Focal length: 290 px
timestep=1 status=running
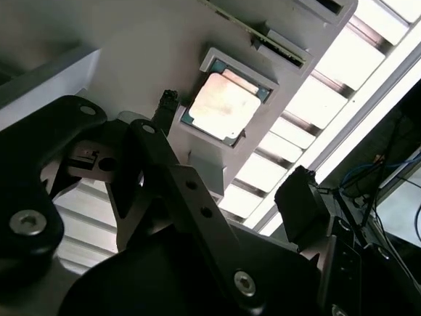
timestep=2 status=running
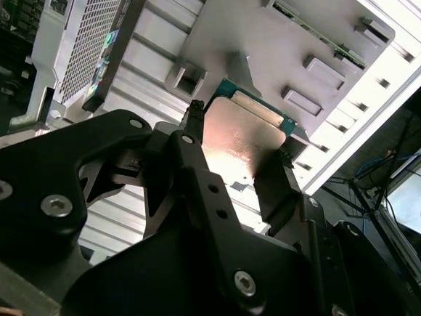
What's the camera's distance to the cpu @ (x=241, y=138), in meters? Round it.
Its depth is about 0.15 meters.
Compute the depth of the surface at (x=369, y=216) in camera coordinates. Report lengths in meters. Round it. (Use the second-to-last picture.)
The depth is 1.01 meters.
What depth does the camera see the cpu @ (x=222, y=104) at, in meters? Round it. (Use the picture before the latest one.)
Roughly 0.21 meters.
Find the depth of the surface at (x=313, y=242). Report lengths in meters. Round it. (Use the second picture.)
The depth is 0.09 meters.
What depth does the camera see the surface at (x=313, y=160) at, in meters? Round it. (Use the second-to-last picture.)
Maybe 0.26 meters.
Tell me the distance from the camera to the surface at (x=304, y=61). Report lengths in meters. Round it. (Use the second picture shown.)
Depth: 0.36 meters.
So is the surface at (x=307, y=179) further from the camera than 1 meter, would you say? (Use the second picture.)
no
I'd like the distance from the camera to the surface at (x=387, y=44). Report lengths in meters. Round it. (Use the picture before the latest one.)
Looks like 0.21 meters.
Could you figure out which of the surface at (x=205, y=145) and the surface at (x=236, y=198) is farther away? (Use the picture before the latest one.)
The farther one is the surface at (x=236, y=198).
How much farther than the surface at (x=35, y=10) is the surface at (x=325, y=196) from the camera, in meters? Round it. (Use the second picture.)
About 1.22 meters further away.
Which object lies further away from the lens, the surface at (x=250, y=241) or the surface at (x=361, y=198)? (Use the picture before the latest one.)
The surface at (x=361, y=198) sits farther back.
